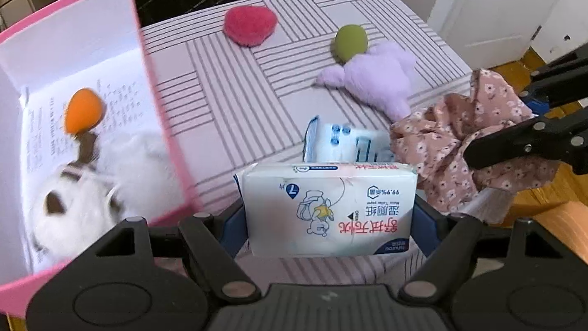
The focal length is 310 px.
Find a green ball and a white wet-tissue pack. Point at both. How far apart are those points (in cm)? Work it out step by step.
Green ball: pixel (352, 37), depth ≈ 35.5 cm
White wet-tissue pack: pixel (304, 209), depth ≈ 12.9 cm
Gap across the image ≈ 14.7 cm
Depth gap = 35.5 - 12.9 = 22.6 cm
Distance = √(gap across the image² + depth gap²) = √(14.7² + 22.6²) = 27.0 cm
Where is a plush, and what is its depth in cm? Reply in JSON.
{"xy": [377, 76], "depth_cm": 31.8}
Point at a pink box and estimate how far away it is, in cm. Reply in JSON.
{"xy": [87, 35], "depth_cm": 27.2}
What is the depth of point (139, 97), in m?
0.29
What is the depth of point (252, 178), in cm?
12.7
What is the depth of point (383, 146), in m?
0.29
